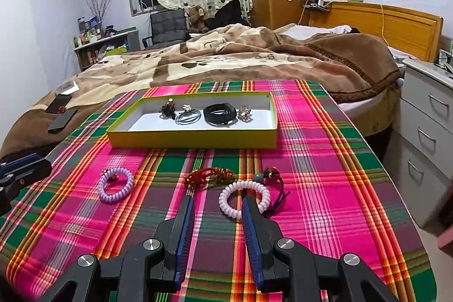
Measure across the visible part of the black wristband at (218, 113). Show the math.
Actual size: about 5.7 cm
Opposite edges: (204, 115), (236, 112)
Apparent size = sqrt((236 - 204)^2 + (115 - 112)^2) = 32 px
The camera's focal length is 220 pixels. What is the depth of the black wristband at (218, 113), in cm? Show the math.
Distance from the camera = focal length * actual size / apparent size = 220 * 5.7 / 32 = 39.2 cm
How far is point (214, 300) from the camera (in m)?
0.15
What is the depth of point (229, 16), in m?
2.32
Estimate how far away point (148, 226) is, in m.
0.22
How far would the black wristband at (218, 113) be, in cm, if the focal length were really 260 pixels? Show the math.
Distance from the camera = focal length * actual size / apparent size = 260 * 5.7 / 32 = 46.3 cm
